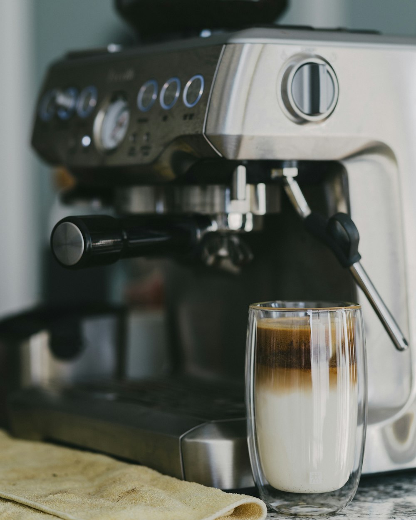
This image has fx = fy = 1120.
Guess how far the stainless steel drip tray at pixel (145,426) is from the lens. Say it as you would aloud.
Nine hundred eight millimetres

what is distance of the machine control panel at pixel (126,112) to the camera
Say it as you would aloud.
Nine hundred forty-six millimetres

The machine control panel at pixel (126,112) from the steam wand at pixel (341,248), distance? Say it as you would aloud.
Two hundred twenty-seven millimetres

Let me check the distance from the stainless steel drip tray at pixel (145,426) to the clear glass cup at pixel (307,404). Say it as you would aloud.
One hundred sixty-one millimetres

